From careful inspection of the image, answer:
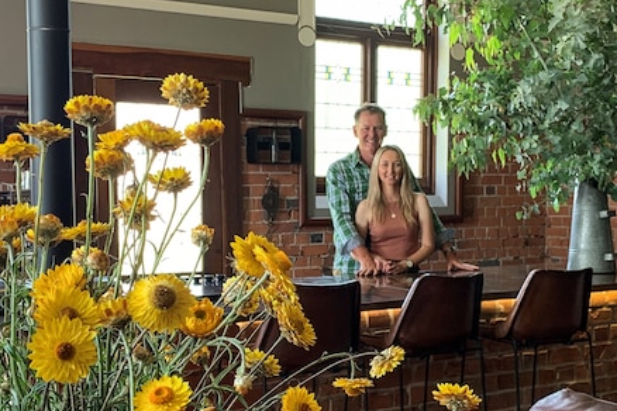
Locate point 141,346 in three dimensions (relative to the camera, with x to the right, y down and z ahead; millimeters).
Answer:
(-159, 136, 871)

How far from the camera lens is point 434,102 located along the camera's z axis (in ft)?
15.7

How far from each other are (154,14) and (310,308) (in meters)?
3.14

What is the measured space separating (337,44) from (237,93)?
0.99 metres

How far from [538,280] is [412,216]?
88 centimetres

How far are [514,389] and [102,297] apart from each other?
3.68 metres

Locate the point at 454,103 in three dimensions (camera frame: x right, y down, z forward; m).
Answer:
(0.75, -0.53, 4.67)

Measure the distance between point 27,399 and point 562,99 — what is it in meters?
3.79

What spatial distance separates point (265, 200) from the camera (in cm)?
605

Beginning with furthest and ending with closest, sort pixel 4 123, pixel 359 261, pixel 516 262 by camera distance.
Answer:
1. pixel 516 262
2. pixel 4 123
3. pixel 359 261

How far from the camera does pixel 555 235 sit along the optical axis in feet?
24.1

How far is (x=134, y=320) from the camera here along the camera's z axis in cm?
79

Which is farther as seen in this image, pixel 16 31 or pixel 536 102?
pixel 16 31

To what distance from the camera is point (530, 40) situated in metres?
4.37

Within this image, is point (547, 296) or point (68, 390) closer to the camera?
point (68, 390)

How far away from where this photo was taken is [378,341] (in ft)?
12.0

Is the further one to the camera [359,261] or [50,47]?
[359,261]

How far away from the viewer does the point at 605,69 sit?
14.0ft

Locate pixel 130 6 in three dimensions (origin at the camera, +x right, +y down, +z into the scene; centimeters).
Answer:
(-109, -122, 563)

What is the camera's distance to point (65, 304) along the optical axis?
2.52 ft

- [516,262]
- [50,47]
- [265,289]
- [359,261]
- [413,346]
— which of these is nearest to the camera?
[265,289]

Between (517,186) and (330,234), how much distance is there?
179cm

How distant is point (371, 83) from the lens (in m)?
6.75
